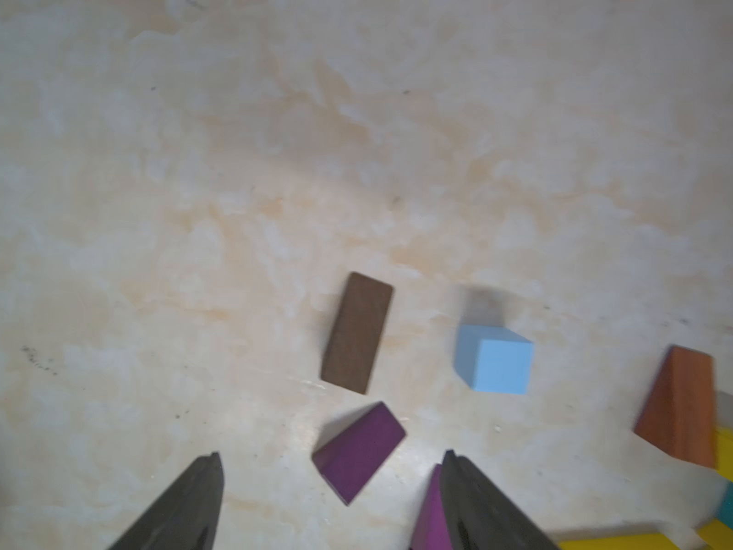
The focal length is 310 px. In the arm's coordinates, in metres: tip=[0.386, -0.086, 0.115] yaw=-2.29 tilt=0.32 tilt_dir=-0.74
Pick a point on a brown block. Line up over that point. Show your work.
Brown block: at (353, 344)
Going straight down, the gripper lands at: (321, 356)
Error right in the picture ≈ 0.018 m
Error up in the picture ≈ 0.007 m
Picture right, in the arm's axes = (cos(yaw), sin(yaw)) = (cos(-2.29), sin(-2.29)) = (-0.659, -0.752)
Picture up, in the arm's axes = (-sin(yaw), cos(yaw)) = (0.752, -0.659)
Move = error right * picture right + error up * picture up = 0.018 * (-0.659, -0.752) + 0.007 * (0.752, -0.659) = (-0.007, -0.018) m
Goal = tip + move = (0.386, -0.086) + (-0.007, -0.018) = (0.379, -0.104) m
Length of the move = sqrt((-0.007)^2 + (-0.018)^2) = 0.019 m
Lined up before the move (within 0.02 m)? 0.019 < 0.02, so yes
